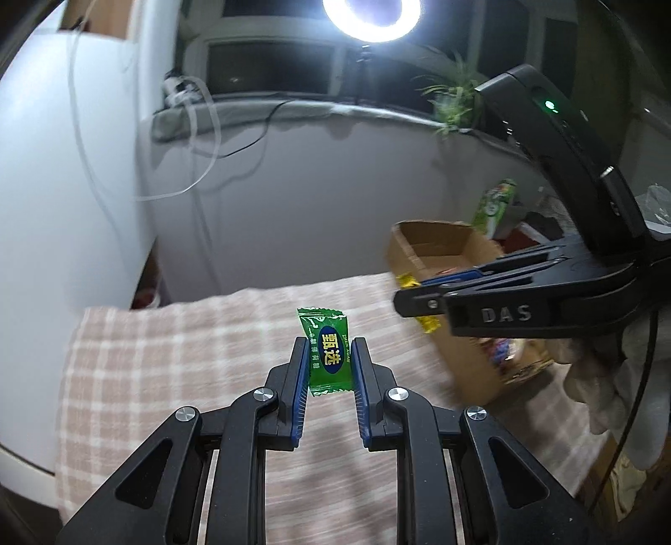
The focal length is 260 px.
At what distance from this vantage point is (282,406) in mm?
76

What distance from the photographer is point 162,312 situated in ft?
0.821

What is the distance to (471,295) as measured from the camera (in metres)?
0.089

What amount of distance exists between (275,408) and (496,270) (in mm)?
155

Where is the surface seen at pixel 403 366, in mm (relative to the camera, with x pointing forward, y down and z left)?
(246, 89, -74)

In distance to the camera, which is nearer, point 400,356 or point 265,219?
point 400,356

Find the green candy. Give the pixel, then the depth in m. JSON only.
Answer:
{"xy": [328, 352], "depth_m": 0.118}

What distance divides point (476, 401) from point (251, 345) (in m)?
0.230

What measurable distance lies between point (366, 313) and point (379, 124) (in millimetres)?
516

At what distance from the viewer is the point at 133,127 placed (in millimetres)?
363

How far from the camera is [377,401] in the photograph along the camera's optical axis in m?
0.079

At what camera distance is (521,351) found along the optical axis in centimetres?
21.9

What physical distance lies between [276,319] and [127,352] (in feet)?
0.576

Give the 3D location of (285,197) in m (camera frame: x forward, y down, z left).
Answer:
(0.631, -0.209, 0.115)

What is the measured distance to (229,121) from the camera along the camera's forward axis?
457mm

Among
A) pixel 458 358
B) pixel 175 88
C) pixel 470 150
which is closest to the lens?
pixel 458 358

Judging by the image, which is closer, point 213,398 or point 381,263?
point 213,398

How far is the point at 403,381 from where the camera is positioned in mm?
233
